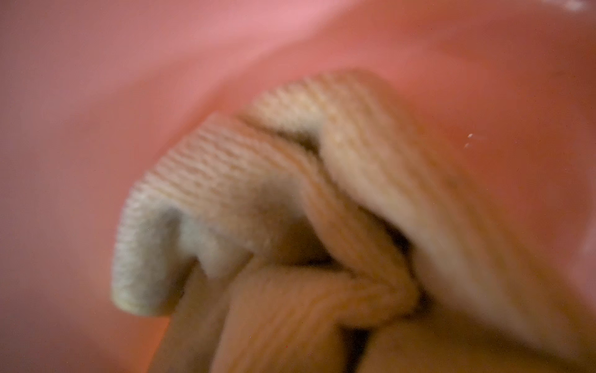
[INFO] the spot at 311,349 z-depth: 52 millimeters
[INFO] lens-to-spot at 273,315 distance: 57 millimeters
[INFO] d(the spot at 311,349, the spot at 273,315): 12 millimeters
